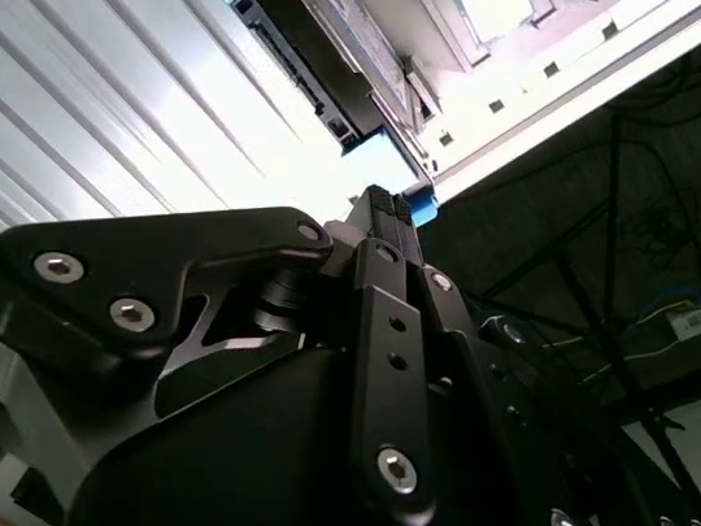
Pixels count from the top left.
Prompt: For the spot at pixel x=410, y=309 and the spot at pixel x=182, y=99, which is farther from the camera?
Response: the spot at pixel x=182, y=99

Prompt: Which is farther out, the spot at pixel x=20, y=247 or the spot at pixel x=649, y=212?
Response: the spot at pixel x=649, y=212

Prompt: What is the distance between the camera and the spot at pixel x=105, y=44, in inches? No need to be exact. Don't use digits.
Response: thirteen inches

